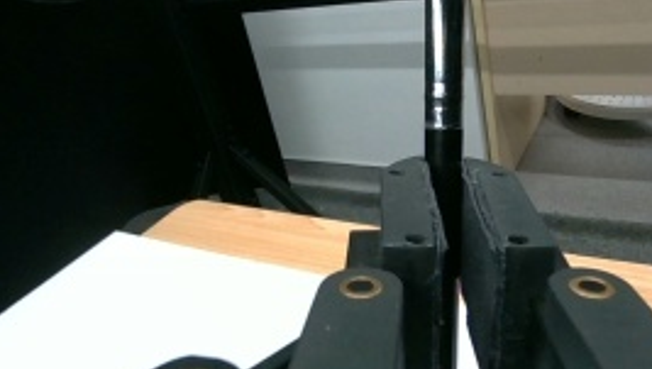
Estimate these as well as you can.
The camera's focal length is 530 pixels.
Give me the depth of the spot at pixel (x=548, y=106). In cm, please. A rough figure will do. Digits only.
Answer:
195
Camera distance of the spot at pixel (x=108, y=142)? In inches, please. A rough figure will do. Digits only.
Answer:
57
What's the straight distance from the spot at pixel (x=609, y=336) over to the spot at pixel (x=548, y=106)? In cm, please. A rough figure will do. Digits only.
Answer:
209
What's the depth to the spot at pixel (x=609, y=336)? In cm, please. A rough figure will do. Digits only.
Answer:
6
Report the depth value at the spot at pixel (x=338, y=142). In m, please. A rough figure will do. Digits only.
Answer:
1.74
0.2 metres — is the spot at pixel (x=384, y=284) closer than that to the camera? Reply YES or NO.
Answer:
YES.
